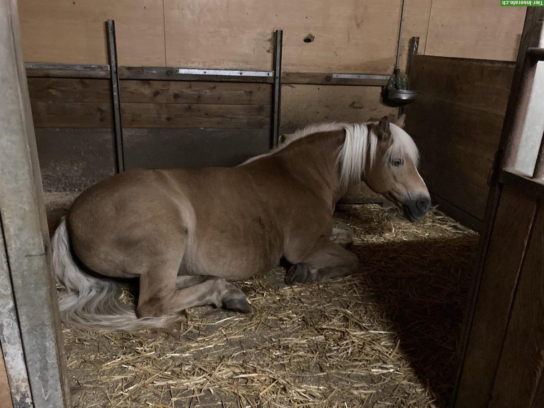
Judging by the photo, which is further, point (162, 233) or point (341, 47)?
point (341, 47)

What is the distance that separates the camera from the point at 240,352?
7.30 ft

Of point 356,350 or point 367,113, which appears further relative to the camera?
point 367,113

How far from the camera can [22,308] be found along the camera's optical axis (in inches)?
55.7

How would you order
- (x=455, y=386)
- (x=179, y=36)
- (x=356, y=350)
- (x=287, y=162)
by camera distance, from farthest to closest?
1. (x=179, y=36)
2. (x=287, y=162)
3. (x=356, y=350)
4. (x=455, y=386)

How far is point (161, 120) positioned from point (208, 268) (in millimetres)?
2502

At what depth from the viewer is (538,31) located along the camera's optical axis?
1431 millimetres

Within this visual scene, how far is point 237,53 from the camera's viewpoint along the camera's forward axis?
4.51 meters

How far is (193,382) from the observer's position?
1.98 m

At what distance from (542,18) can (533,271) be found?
0.91 m

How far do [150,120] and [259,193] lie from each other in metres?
2.29

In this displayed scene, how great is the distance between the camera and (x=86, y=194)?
242 cm

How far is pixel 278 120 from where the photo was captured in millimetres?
4746

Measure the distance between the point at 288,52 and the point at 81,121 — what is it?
2.50 metres

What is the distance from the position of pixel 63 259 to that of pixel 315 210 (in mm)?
1815

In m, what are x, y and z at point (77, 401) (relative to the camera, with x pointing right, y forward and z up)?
(-0.91, 1.84, -0.93)

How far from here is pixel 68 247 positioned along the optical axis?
252 centimetres

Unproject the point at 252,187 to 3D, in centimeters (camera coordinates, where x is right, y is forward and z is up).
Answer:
(-15, 290, 13)

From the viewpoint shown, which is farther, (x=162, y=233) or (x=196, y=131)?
(x=196, y=131)

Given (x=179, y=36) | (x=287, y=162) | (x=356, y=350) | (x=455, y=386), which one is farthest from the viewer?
(x=179, y=36)

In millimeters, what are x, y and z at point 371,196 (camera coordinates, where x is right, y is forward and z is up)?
(1185, 4684, 84)

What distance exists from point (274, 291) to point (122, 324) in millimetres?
1058

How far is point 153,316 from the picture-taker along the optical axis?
240 centimetres
